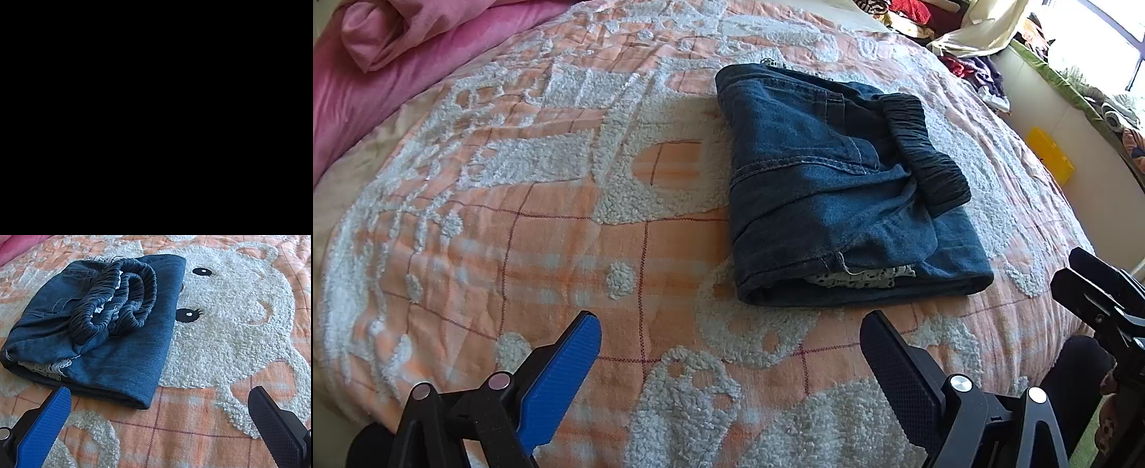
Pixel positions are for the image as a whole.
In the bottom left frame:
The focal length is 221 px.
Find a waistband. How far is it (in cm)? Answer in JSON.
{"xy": [118, 303], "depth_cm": 21.6}
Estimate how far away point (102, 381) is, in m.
0.175
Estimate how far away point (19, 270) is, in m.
0.435
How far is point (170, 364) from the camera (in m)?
0.211
